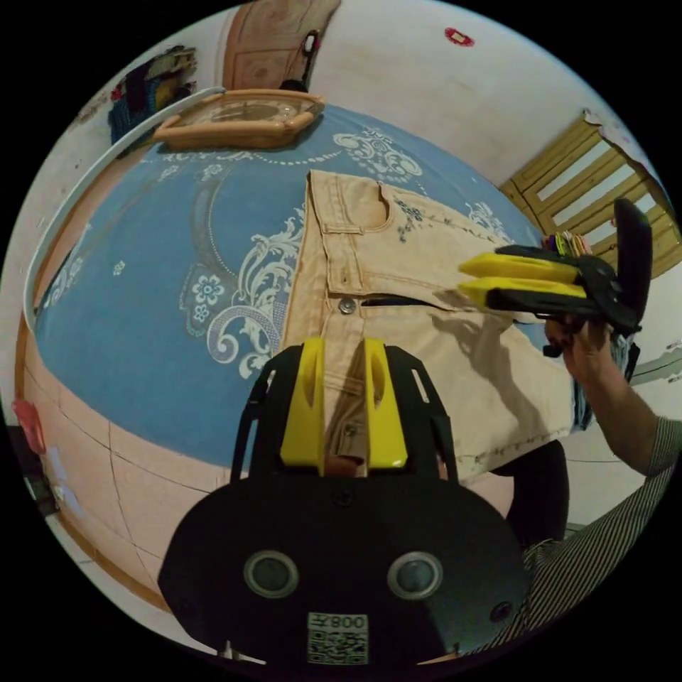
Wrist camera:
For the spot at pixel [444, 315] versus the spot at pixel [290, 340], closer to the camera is the spot at pixel [290, 340].
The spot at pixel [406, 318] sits eleven inches from the camera.
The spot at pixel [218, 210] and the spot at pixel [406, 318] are fourteen inches apart.
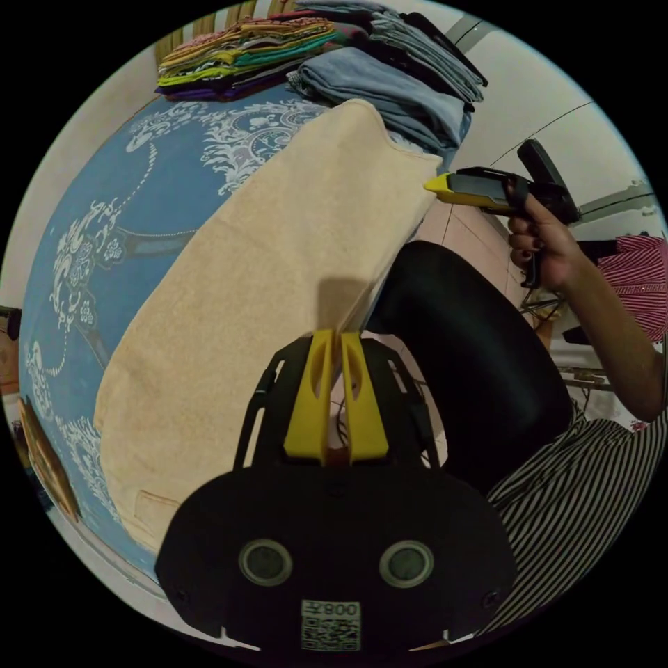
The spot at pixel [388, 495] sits two inches from the camera.
